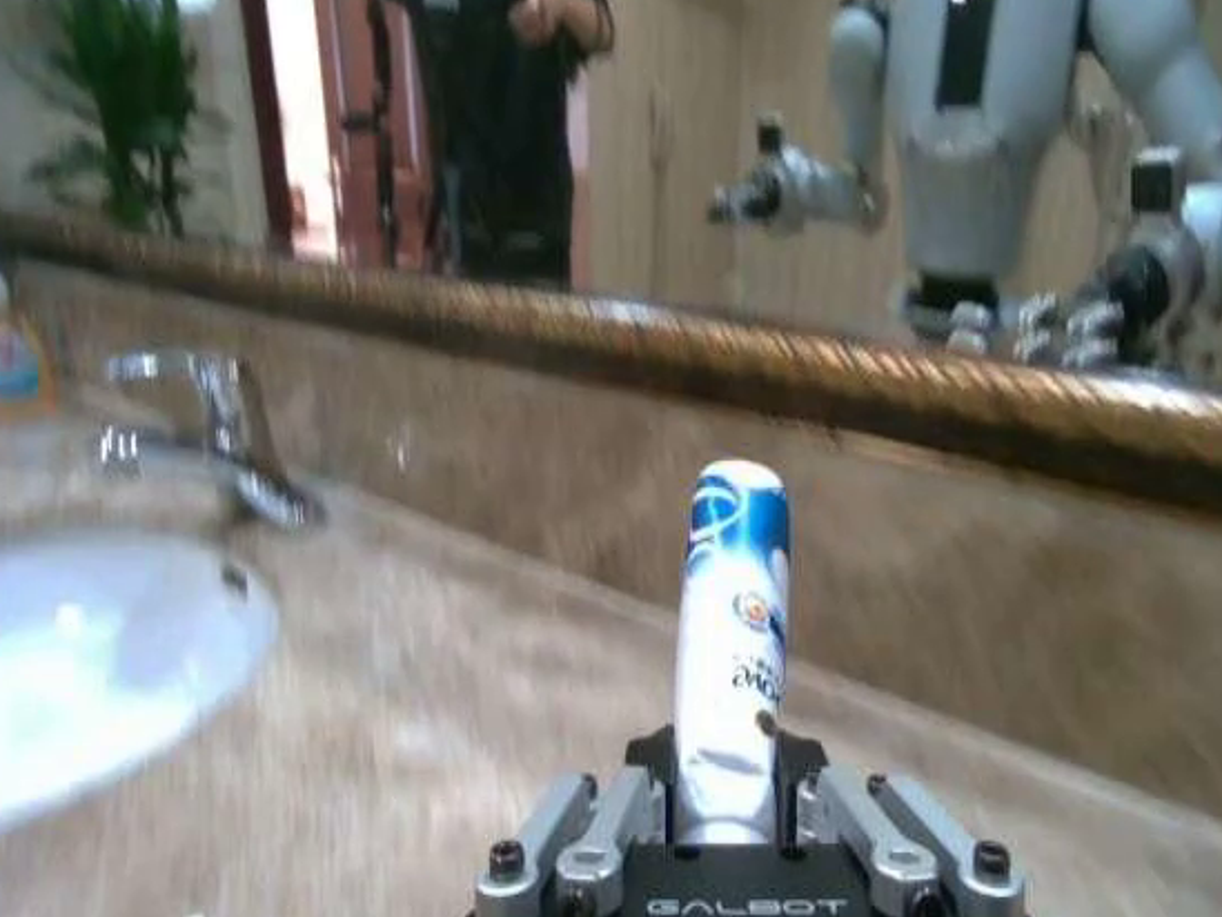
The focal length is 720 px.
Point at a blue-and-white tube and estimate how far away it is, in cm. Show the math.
Location: (731, 668)
Edge pixels: (677, 650), (784, 655)
Size in pixels = sqrt((784 - 677)^2 + (655 - 650)^2) = 107 px
Actual size: about 3.5 cm
Depth = focal length * actual size / size in pixels = 720 * 3.5 / 107 = 23.6 cm
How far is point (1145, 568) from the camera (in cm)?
38.6
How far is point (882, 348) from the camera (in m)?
0.43
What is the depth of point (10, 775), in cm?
41.4
